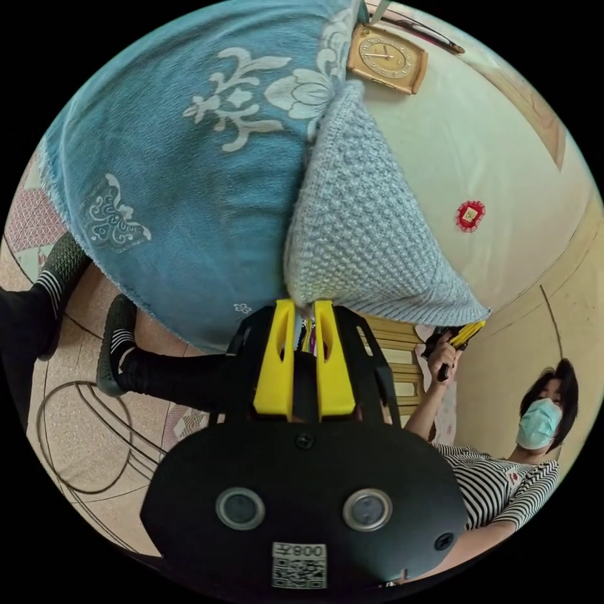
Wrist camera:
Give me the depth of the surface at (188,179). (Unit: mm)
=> 78 mm
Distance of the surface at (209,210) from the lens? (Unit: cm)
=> 10.2 cm
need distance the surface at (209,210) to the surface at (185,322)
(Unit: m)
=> 0.263 m
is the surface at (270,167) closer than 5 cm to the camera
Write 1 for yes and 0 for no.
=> 0
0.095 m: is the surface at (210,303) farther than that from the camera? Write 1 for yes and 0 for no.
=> 1
